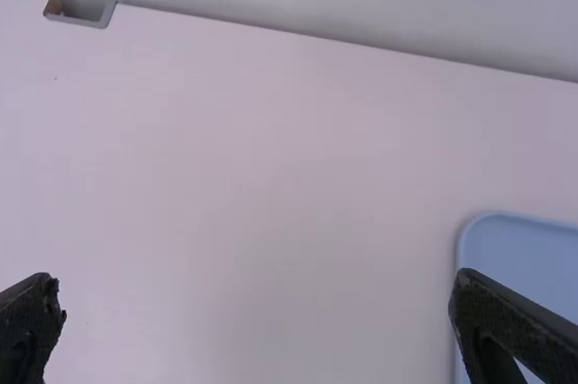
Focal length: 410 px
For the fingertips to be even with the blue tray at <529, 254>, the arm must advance 16.8 cm.
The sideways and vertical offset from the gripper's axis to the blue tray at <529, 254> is 20.8 cm right and 13.3 cm down.
